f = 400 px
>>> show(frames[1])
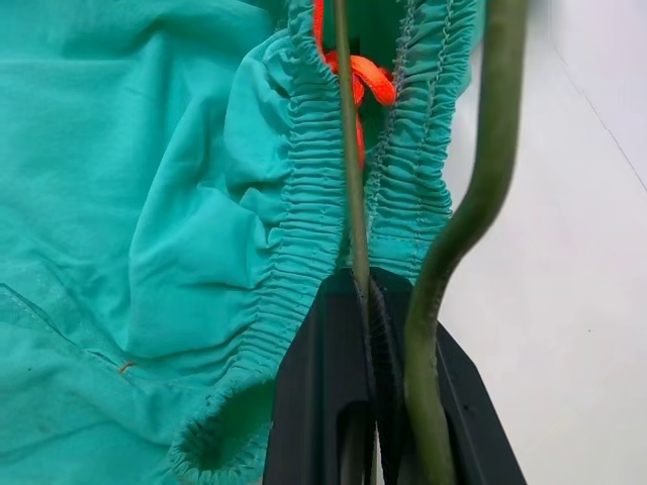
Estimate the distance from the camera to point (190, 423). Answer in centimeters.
8.3 cm.
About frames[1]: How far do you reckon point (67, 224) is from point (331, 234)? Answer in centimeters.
7.3 cm.
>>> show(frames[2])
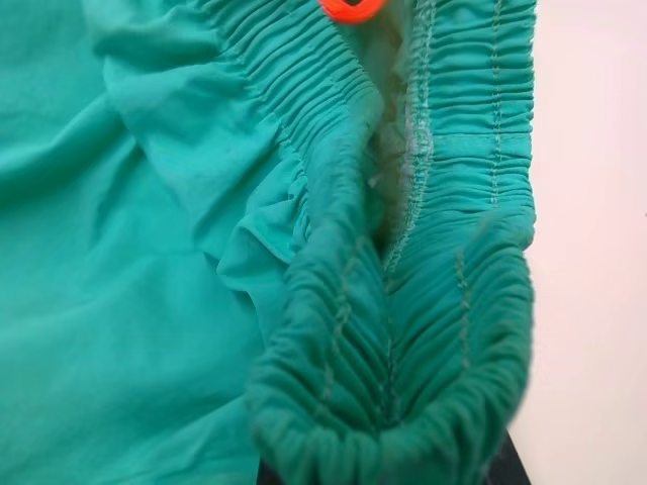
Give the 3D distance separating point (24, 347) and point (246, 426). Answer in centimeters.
9.9 cm.
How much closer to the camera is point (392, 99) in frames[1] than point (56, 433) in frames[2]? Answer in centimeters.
4.8 cm.
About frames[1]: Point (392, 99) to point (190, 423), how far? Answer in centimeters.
8.8 cm.
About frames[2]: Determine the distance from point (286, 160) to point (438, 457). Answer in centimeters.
7.5 cm.
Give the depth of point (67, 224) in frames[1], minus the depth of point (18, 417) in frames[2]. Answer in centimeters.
-4.1 cm.
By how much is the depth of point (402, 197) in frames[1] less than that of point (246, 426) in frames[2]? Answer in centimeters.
2.1 cm.
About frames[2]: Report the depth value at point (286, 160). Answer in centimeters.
10.3 cm.
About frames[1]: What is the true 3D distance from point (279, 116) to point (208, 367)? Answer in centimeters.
7.0 cm.
